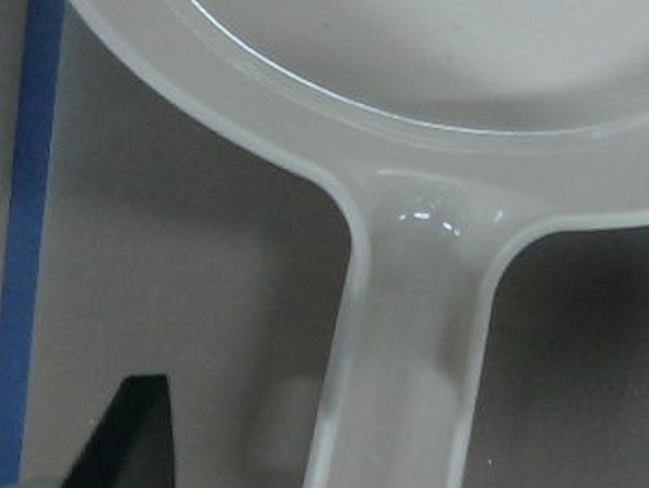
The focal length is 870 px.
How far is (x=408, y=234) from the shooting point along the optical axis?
18.4cm

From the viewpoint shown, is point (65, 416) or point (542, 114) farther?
point (65, 416)

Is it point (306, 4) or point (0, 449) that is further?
point (0, 449)

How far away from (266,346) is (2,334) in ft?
0.244

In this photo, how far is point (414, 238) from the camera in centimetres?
18.4

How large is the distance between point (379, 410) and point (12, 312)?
0.122m

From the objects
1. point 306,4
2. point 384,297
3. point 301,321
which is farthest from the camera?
point 301,321

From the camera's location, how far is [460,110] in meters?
0.232

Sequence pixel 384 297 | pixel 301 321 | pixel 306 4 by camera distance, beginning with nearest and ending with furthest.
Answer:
pixel 384 297 < pixel 306 4 < pixel 301 321

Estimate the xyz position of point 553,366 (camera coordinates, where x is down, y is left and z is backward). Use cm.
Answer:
(3.5, -6.6, -25.0)

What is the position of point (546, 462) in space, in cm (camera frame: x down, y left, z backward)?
(6.4, -6.5, -25.7)

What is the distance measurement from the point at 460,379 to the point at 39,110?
0.136 m

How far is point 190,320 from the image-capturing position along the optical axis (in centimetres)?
25.0

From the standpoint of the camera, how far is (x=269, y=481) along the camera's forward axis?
0.260 m

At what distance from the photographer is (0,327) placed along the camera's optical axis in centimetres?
25.2

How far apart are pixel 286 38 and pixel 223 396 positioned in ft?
0.339

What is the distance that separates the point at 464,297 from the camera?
0.604 ft

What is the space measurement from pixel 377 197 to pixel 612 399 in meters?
0.114

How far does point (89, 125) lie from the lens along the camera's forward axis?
23.9 centimetres

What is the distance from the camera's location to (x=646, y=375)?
0.250 metres

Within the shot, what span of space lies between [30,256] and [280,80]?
86mm

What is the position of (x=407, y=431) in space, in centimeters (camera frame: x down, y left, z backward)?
(3.9, -1.7, -18.2)

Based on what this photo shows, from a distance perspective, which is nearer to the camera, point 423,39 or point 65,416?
point 423,39
